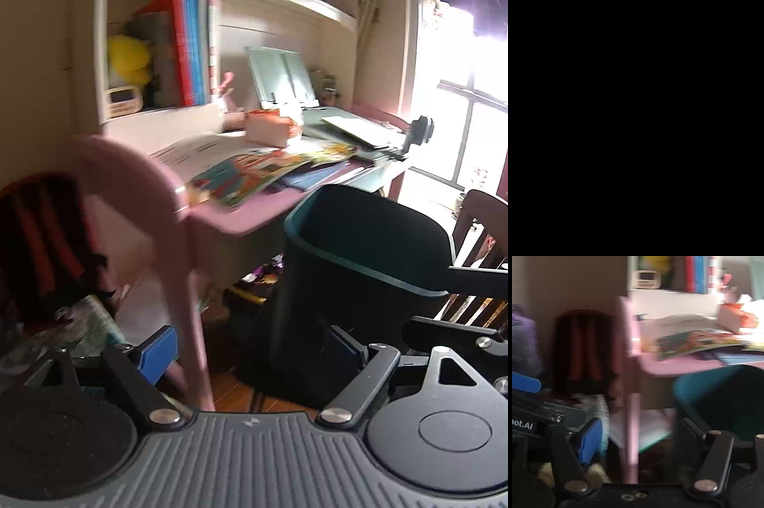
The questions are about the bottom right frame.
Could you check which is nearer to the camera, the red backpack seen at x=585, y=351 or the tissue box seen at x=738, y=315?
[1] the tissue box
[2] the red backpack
[1]

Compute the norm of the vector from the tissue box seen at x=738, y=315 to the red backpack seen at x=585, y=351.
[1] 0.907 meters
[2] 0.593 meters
[2]

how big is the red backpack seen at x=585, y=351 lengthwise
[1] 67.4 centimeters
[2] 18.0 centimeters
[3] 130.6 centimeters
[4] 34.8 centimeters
[4]

